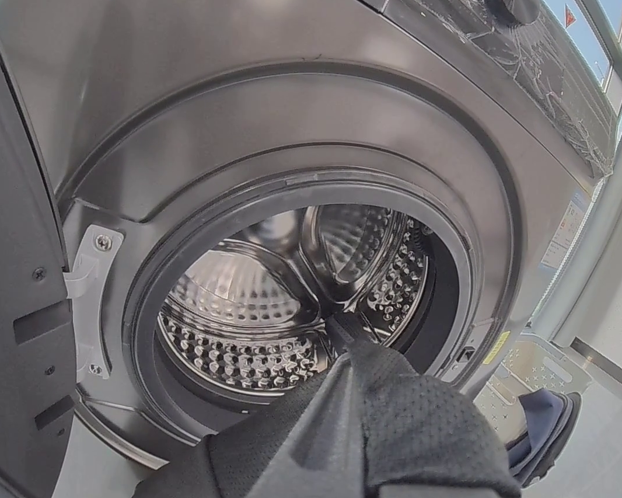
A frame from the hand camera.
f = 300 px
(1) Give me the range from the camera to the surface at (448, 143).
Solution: 205 mm.
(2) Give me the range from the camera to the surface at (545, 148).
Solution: 226 mm.
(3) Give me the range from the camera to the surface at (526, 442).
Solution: 472 mm.
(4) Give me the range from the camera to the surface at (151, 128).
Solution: 152 mm.
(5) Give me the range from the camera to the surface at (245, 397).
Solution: 360 mm.
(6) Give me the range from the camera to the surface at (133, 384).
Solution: 230 mm.
